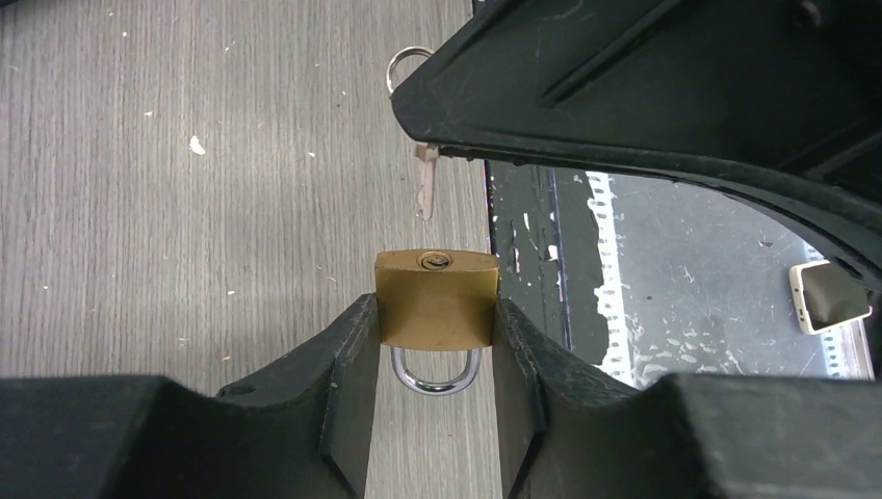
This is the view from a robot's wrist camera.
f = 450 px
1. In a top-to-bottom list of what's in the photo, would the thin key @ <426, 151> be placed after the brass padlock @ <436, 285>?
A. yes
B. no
B. no
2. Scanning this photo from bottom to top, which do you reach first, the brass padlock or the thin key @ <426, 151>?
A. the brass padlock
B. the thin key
A. the brass padlock
